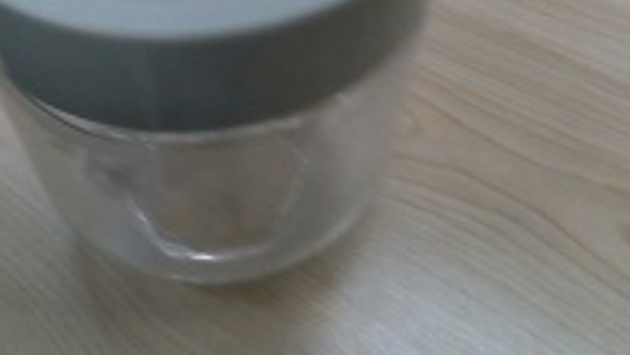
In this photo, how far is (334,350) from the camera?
5.90 inches

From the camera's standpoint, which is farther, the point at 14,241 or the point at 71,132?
the point at 14,241

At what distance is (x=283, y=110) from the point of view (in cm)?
9.5

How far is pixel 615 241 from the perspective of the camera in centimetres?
16.8

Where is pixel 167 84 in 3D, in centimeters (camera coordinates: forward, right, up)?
(8.7, -1.9, 1.2)

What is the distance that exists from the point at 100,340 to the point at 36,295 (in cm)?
1.9

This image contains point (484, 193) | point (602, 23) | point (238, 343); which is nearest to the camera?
point (238, 343)

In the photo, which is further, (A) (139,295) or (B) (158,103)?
(A) (139,295)

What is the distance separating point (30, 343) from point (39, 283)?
1.4 centimetres

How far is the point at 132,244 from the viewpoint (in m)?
0.15

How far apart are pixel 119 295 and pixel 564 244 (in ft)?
0.33

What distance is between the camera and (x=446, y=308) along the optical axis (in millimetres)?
156

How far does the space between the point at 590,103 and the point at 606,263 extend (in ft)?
0.15

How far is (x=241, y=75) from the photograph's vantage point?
0.09 meters

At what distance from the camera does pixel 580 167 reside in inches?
7.00

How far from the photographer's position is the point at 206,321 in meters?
0.15

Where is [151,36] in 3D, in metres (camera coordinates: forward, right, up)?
(0.081, -0.020, 0.017)

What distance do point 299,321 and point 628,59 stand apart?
11.8 cm

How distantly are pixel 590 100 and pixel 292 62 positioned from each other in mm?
126

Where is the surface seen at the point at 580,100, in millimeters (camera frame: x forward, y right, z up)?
(189, 69, 21)

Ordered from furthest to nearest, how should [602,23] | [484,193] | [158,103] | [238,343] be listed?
1. [602,23]
2. [484,193]
3. [238,343]
4. [158,103]

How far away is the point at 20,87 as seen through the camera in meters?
0.10

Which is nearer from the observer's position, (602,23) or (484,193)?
(484,193)
